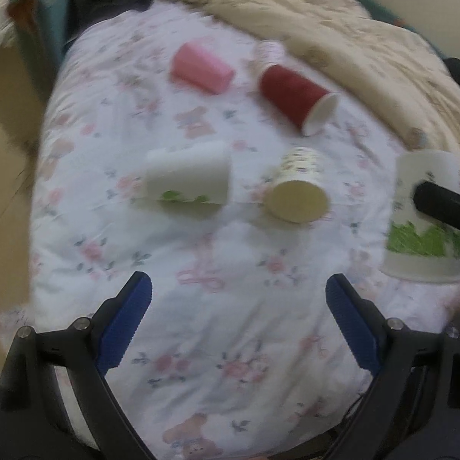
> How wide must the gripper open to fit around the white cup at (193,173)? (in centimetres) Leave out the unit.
5.4
